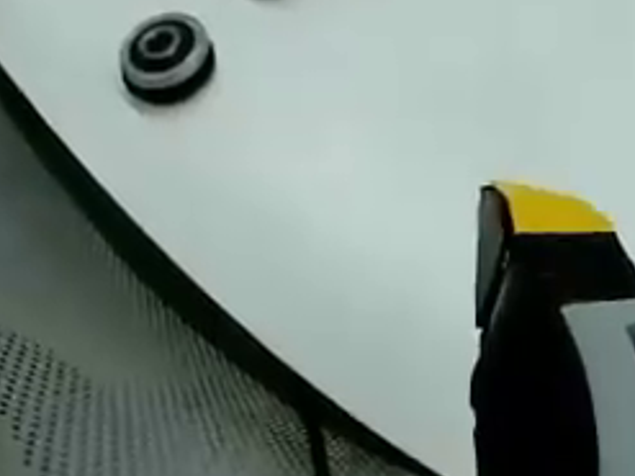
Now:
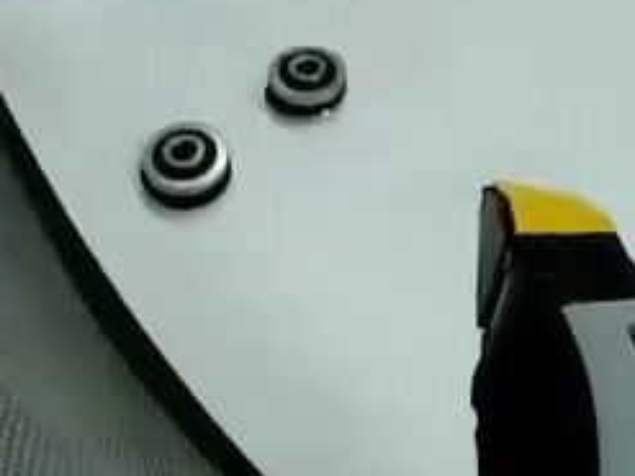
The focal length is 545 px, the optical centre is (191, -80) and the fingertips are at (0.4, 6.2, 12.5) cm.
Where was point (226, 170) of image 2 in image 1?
[208, 55]
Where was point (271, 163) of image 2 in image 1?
[250, 42]
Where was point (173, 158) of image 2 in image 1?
[150, 51]
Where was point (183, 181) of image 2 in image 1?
[163, 72]
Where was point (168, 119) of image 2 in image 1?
[142, 16]
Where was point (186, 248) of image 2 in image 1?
[176, 145]
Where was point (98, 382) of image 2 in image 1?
[128, 321]
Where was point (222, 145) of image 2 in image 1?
[199, 30]
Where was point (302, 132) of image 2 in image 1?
[279, 4]
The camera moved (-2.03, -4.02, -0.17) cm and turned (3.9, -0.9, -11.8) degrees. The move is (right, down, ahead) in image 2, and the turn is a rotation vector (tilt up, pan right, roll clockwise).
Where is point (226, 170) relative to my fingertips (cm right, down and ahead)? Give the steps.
In image 1: (208, 55)
Lens distortion: too large to triangulate
Depth by eye: about 23.3 cm
Right of the camera: about 1.6 cm
Down from the camera: about 11.6 cm
Offset = (right, down, depth) - fingertips = (1.6, 11.6, 23.3) - (0.4, 6.2, 12.5) = (1.2, 5.4, 10.8) cm
If I closed now, would that point be between the fingertips? no
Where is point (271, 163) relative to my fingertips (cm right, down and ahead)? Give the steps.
In image 1: (250, 42)
Lens distortion: too large to triangulate
Depth by eye: about 24.9 cm
Right of the camera: about 4.0 cm
Down from the camera: about 12.0 cm
Offset = (right, down, depth) - fingertips = (4.0, 12.0, 24.9) - (0.4, 6.2, 12.5) = (3.6, 5.8, 12.4) cm
If I closed now, would that point be between the fingertips? no
